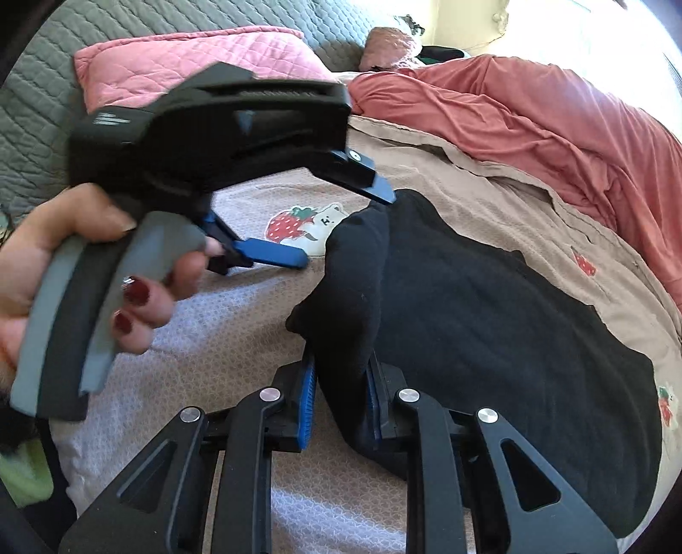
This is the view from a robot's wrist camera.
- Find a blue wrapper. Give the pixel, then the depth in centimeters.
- No blue wrapper in view
